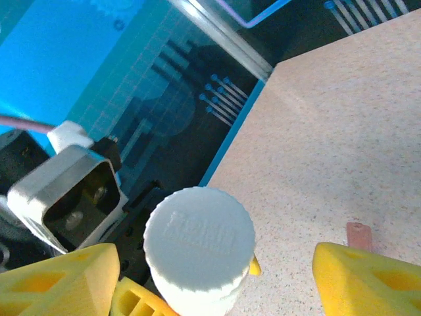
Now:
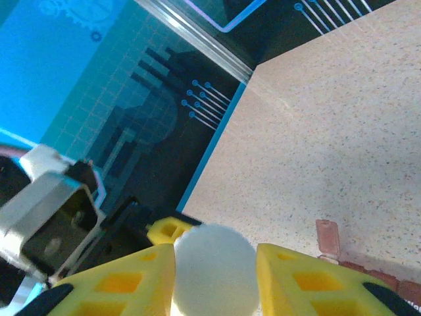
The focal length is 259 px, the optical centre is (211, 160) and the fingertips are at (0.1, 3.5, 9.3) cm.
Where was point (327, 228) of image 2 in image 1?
[360, 231]
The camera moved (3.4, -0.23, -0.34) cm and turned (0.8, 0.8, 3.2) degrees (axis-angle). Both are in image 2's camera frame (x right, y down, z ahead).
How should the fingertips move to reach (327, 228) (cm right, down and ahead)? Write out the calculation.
Match in image 1: (360, 231)
Lens distortion: small
Without the rotation = (360, 231) rotated by (-0.8, -0.8, -3.2) degrees = (360, 226)
Parallax in x = 360 - 327 = 33 px
Pixels from centre = 360 - 211 = 149 px
Depth = (focal length × move right - pixels from centre × move ahead) / parallax = (259 × 3.4 - 149 × (-0.34)) / 33 = (880.6 - (-50.66)) / 33 = 931.26 / 33 = 28.2 cm
Right of the camera ≈ 12.8 cm
Down from the camera ≈ 7.4 cm
Offset = (right, down, depth) - fingertips = (12.8, 7.4, 28.2) - (0.1, 3.5, 9.3) = (12.7, 3.9, 18.9) cm
Between the fingers? no
